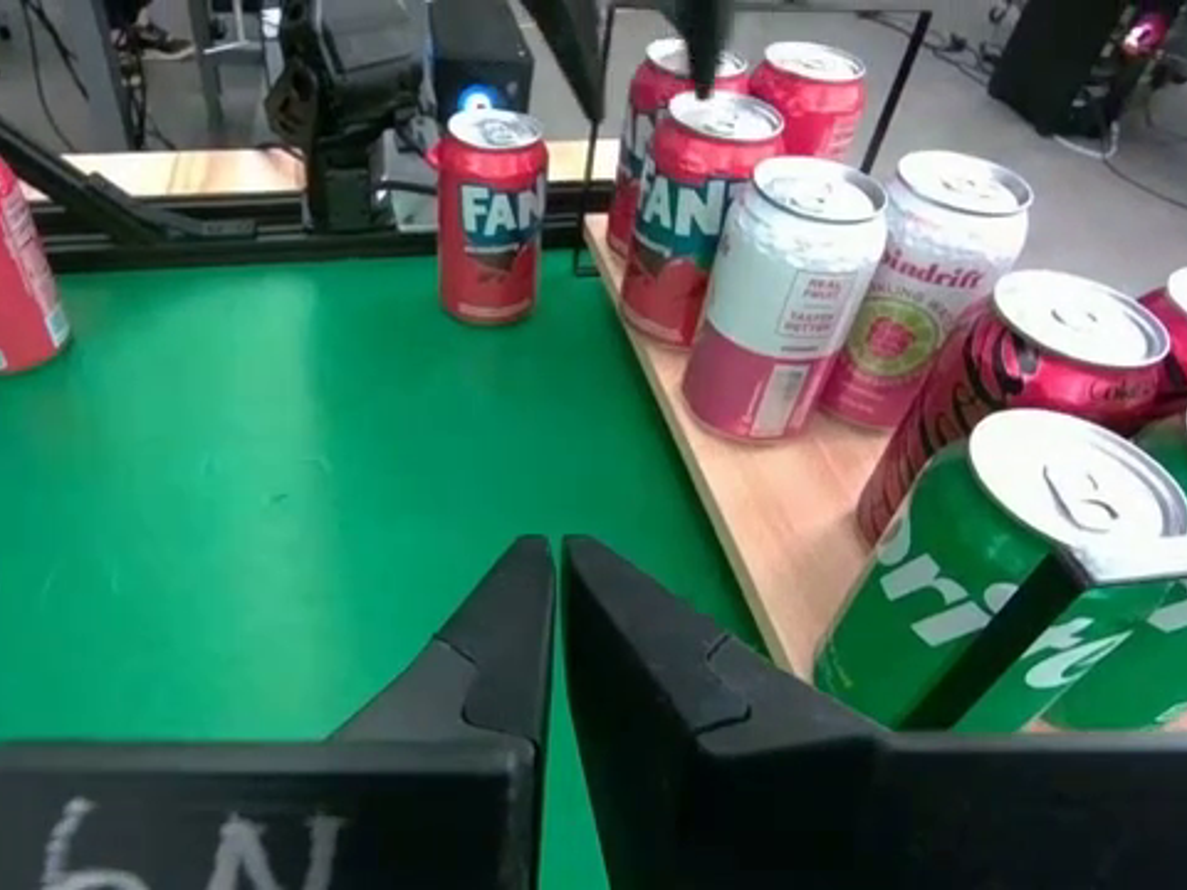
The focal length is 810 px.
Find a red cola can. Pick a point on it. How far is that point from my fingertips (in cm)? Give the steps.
Where the fingertips would meet: pixel (569, 574), depth ≈ 10.9 cm
Red cola can: pixel (720, 134), depth ≈ 36.5 cm
Ahead = object depth - fingertip depth = 36.5 - 10.9 = 25.6 cm
Right of the fingertips ≈ 9.4 cm
Down from the fingertips ≈ -15.7 cm
Straight-line distance = sqrt(ahead^2 + right^2 + down^2) = sqrt(25.6^2 + 9.4^2 + (-15.7)^2) = 31.5 cm
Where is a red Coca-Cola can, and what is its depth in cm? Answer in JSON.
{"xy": [1054, 347], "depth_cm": 25.4}
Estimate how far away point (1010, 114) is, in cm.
303.2
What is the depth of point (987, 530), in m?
0.206
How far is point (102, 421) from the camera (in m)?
0.442
